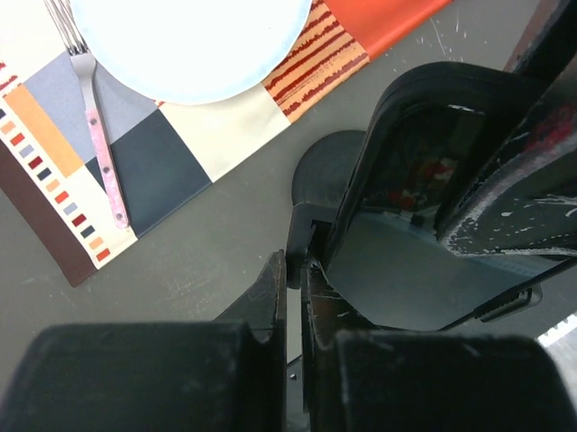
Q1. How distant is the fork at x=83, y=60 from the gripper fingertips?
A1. 319 mm

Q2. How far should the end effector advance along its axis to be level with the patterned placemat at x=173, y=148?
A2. 183 mm

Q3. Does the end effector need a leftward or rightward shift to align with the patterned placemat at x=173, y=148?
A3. left

